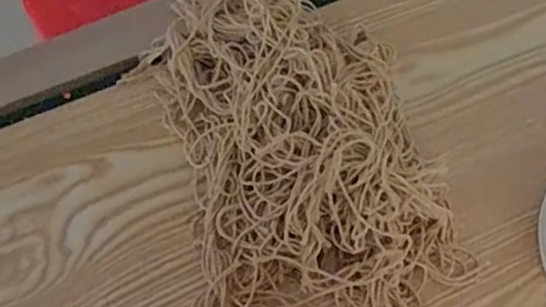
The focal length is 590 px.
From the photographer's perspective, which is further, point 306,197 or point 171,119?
point 171,119

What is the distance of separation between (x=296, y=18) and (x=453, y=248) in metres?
0.188

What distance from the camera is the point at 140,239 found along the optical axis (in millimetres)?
397

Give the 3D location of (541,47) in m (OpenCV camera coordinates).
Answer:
(0.210, -0.083, 0.453)

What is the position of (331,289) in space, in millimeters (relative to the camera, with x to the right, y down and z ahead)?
(37, 86, 368)

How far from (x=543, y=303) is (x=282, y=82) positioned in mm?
220

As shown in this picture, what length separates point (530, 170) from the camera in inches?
16.09

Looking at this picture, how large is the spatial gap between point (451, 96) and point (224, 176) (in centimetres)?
18.4

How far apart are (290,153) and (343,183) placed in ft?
0.127

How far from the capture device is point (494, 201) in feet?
1.322

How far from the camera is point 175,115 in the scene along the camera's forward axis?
42.7cm

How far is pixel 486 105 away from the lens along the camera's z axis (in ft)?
1.427

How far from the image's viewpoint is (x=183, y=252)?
15.35 inches

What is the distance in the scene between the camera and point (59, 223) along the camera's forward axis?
40.3cm

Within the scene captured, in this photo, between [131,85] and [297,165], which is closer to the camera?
[297,165]

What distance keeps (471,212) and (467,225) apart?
10mm

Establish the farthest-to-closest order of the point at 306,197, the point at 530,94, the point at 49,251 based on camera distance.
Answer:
1. the point at 530,94
2. the point at 49,251
3. the point at 306,197

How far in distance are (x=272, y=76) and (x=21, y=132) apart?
0.639 ft

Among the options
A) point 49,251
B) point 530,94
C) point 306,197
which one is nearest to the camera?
point 306,197

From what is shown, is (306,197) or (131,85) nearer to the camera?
(306,197)

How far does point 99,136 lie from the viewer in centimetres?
43.0

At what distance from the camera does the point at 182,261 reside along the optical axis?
387 mm

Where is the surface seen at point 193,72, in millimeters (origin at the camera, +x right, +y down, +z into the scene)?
(-56, -57, 416)
